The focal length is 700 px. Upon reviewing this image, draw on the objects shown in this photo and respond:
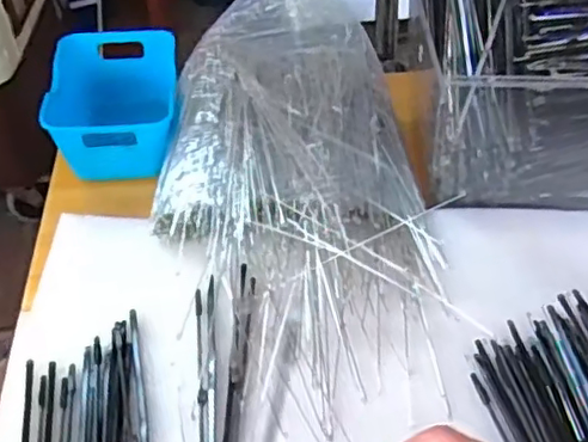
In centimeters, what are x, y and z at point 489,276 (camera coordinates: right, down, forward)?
(14.6, 4.2, 51.9)

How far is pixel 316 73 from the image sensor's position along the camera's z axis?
0.632m

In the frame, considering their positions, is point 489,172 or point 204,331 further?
point 489,172

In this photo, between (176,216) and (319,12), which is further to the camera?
(319,12)

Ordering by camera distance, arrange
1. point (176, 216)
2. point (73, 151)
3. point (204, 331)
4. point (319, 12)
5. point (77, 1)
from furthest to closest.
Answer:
point (77, 1) → point (319, 12) → point (73, 151) → point (176, 216) → point (204, 331)

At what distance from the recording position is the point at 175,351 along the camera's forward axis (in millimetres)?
473

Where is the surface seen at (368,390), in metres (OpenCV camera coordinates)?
(0.049, 0.110, 0.453)

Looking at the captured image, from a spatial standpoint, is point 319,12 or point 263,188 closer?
point 263,188

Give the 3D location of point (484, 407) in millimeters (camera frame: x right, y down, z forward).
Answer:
(122, 120, 443)

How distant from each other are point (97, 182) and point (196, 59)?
0.137 m

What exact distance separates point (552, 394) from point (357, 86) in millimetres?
315

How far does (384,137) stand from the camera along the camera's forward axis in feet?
1.966

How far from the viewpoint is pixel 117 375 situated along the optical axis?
1.511 ft

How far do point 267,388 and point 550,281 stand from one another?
0.730 ft

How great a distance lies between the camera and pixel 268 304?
48.8cm

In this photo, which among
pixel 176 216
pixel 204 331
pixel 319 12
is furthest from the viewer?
pixel 319 12

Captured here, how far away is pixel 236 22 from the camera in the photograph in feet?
2.101

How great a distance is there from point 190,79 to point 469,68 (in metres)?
0.232

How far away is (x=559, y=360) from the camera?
447 mm

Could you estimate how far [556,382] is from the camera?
43.8cm

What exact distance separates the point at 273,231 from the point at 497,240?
181mm

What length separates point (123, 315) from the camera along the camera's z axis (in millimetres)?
494

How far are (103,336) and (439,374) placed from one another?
0.748 feet
